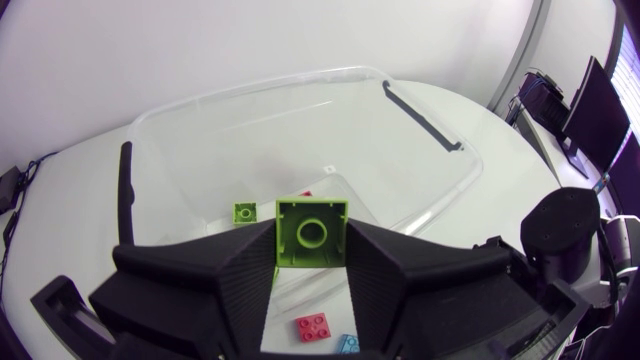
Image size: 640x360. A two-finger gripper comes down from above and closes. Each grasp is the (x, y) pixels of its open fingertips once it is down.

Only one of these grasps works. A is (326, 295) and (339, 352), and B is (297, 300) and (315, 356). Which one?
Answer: B

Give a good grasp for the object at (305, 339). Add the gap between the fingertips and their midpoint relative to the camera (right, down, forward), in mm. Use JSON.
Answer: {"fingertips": [[288, 332], [334, 322]], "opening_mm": 54, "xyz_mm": [2, 188, 209]}

